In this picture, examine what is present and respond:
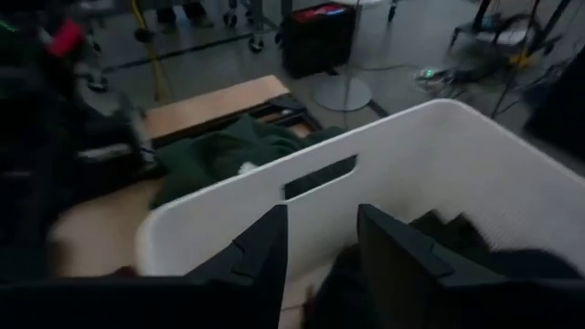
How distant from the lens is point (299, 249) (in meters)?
0.330

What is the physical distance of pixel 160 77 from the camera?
1.983 metres

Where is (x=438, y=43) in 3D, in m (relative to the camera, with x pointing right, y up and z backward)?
(1.101, 0.950, -2.274)

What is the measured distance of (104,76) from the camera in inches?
76.64

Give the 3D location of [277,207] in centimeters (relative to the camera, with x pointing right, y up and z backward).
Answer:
(-0.6, -1.4, -10.1)

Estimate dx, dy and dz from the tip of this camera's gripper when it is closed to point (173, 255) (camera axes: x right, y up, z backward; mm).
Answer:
(-94, -42, -91)

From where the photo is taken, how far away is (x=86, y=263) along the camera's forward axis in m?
0.402

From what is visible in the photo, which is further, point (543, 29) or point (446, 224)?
point (543, 29)

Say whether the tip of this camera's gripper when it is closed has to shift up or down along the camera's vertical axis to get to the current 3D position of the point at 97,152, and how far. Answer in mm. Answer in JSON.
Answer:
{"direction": "up", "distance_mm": 32}

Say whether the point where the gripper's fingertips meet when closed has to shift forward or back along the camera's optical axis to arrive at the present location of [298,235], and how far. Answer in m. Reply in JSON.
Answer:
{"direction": "forward", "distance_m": 0.201}

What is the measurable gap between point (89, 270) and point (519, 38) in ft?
8.209

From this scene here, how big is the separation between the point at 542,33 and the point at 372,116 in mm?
1272

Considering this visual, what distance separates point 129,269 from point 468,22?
2940mm

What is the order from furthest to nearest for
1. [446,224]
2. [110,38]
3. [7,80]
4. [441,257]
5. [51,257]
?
[110,38] → [51,257] → [446,224] → [7,80] → [441,257]

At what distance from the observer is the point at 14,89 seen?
0.764 feet

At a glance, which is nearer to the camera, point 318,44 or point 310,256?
point 310,256

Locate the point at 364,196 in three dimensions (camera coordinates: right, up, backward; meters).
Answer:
(0.074, -0.032, -0.322)

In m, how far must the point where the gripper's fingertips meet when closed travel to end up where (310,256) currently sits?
0.262

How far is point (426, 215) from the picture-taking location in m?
0.332

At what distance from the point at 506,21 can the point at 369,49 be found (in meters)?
0.924

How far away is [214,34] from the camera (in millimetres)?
2374

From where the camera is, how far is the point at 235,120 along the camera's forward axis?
58.1cm

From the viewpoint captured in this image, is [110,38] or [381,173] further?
[110,38]

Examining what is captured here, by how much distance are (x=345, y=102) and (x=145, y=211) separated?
1459 millimetres

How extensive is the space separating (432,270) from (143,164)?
31.6 cm

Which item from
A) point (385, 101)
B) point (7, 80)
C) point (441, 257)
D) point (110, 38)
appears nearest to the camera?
point (441, 257)

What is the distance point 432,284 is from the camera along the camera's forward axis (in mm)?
59
